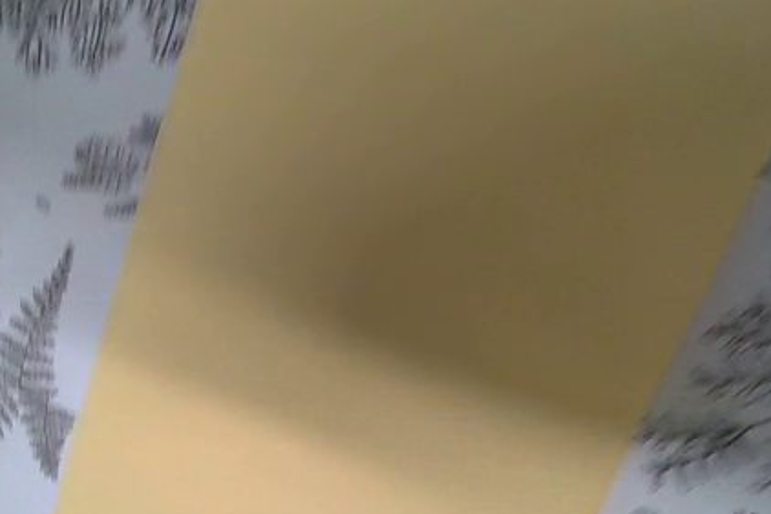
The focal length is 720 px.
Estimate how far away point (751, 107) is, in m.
0.11
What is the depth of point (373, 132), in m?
0.13
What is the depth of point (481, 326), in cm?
12.9
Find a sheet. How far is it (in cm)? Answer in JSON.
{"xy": [424, 249], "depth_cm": 12.8}
